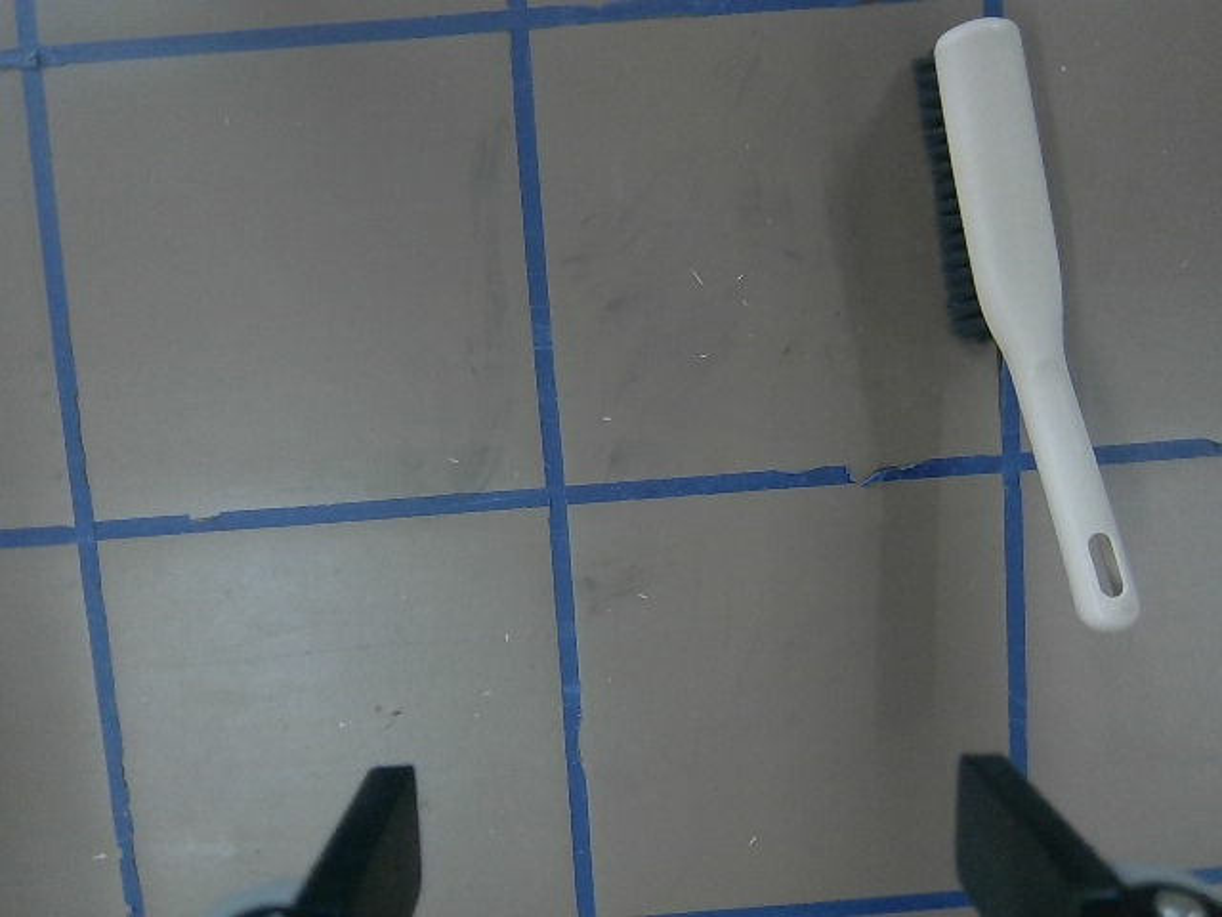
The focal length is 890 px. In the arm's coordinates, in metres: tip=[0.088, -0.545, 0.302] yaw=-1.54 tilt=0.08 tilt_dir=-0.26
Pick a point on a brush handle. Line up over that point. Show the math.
Brush handle: pixel (1093, 549)
Where the gripper would land: (631, 555)
Error right in the picture ~ 0.199 m
Error up in the picture ~ 0.008 m
Picture right, in the arm's axes = (cos(yaw), sin(yaw)) = (cos(-1.54), sin(-1.54)) = (0.031, -1.000)
Picture up, in the arm's axes = (-sin(yaw), cos(yaw)) = (1.000, 0.031)
Move = error right * picture right + error up * picture up = 0.199 * (0.031, -1.000) + 0.008 * (1.000, 0.031) = (0.014, -0.199) m
Target = tip + move = (0.088, -0.545) + (0.014, -0.199) = (0.102, -0.744) m
Length of the move = sqrt(0.014**2 + (-0.199)**2) = 0.199 m
Lined up to begin with (within 0.02 m)? 0.199 >= 0.02, so no
